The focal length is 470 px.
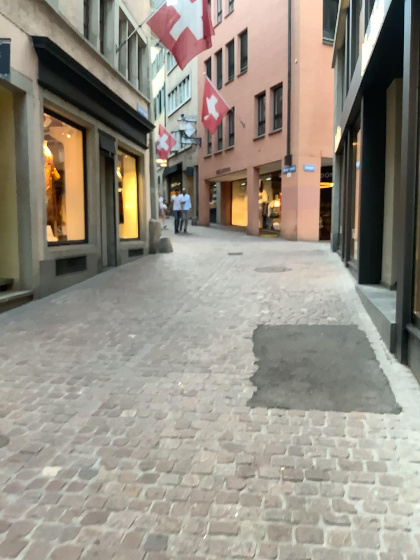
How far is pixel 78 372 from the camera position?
11.9 ft

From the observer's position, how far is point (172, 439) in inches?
101

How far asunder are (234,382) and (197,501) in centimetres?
135

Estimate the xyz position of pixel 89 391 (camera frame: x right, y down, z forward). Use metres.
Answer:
(-0.83, 0.81, 3.26)

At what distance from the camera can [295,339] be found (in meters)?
4.36

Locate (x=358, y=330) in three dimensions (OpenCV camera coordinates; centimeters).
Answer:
(143, 54, 451)

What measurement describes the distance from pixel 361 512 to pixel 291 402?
1.08m

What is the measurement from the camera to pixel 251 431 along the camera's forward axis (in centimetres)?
265

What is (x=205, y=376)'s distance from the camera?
349cm

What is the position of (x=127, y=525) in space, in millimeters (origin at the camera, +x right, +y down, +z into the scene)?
(-331, 1011, 1896)

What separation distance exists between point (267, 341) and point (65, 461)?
91.6 inches

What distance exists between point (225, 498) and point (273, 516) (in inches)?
9.0

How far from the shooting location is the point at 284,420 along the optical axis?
2762 mm

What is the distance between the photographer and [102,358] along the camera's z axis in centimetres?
393

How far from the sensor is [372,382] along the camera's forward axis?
3.25 meters

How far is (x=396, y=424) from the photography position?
8.72 feet

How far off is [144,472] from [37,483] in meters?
0.50
